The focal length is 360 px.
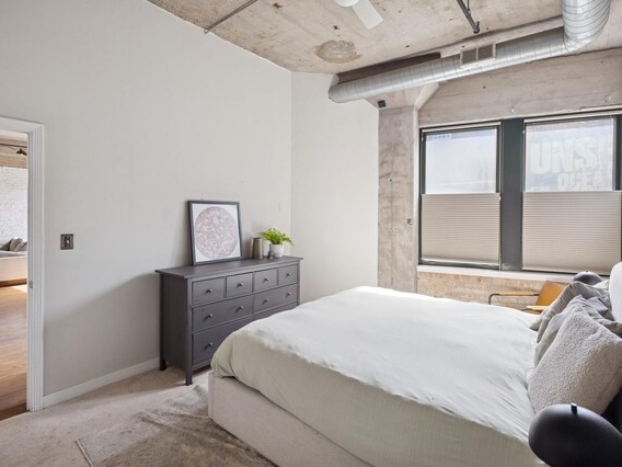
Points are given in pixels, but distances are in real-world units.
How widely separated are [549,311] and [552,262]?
2439 mm

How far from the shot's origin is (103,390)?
2840 mm

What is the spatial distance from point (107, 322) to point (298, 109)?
3489mm

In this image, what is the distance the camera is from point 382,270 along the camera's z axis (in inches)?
185

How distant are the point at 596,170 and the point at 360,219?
2.67 m

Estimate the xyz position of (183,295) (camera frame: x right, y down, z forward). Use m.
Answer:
(-1.08, 0.52, 2.98)

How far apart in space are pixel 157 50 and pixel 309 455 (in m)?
3.43

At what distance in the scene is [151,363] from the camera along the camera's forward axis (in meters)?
3.26

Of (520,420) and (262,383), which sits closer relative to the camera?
(520,420)

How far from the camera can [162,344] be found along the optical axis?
3.28 meters

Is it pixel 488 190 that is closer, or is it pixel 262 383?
pixel 262 383

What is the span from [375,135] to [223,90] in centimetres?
200

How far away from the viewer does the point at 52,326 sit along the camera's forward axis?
2610 mm

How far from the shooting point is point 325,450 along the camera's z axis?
5.53 ft

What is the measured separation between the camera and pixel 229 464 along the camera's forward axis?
1961 mm

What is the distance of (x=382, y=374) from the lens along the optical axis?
1644mm

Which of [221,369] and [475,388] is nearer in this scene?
[475,388]

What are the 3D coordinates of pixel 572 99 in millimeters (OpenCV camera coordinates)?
(2888, -1485, 3995)

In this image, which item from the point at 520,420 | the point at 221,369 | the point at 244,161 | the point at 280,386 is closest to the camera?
the point at 520,420

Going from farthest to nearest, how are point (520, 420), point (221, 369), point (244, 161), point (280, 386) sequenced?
point (244, 161)
point (221, 369)
point (280, 386)
point (520, 420)

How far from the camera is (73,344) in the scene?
2.74 metres

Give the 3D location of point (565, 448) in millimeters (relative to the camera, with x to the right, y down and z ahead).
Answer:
(562, 476, 798)

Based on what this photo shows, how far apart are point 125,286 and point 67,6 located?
2224 mm
